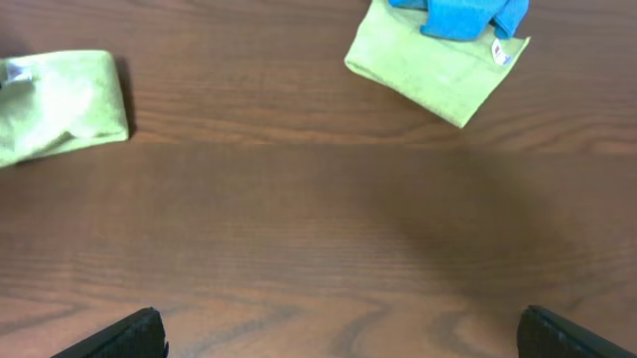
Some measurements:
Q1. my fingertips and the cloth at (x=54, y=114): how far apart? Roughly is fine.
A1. 44 cm.

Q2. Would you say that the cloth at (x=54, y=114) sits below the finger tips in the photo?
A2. No.

